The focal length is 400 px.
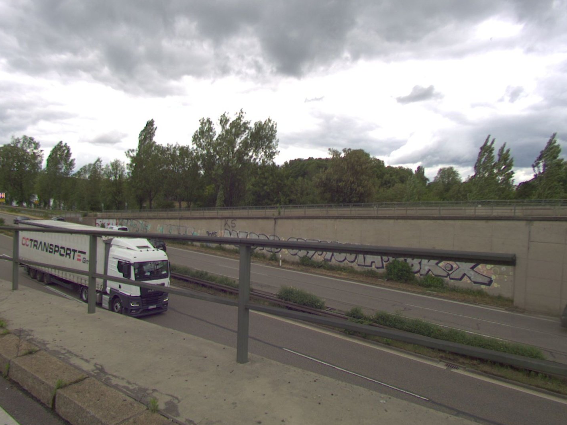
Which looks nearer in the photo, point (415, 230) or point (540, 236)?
point (540, 236)

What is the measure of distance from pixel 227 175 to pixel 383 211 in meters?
29.9

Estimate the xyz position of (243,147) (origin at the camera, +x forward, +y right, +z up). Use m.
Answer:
(62.02, -6.32, 9.89)

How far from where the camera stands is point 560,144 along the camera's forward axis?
127ft

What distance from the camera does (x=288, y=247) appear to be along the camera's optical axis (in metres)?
41.3

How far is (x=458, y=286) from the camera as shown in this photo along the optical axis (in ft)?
105

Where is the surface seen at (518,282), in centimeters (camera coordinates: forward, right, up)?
(2979, 1627, -470)

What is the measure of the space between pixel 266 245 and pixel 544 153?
27.1 metres

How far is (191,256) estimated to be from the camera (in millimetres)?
43464

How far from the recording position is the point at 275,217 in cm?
4199

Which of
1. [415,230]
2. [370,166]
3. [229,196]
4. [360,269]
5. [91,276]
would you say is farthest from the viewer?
[229,196]

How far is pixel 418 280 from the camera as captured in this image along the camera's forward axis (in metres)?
33.6

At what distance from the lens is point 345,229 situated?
37441 millimetres

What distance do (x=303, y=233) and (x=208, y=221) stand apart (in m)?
13.8

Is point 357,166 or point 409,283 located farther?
point 357,166

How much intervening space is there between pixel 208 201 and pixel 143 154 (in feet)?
47.7

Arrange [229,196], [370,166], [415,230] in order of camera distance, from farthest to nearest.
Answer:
[229,196] > [370,166] > [415,230]

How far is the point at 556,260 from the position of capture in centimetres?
2858

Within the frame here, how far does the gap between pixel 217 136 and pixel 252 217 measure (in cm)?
3515

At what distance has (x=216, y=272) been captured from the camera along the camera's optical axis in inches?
1379

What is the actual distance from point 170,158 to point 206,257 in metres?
25.7

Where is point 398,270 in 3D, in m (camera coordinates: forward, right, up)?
(33.87, 9.28, -4.56)
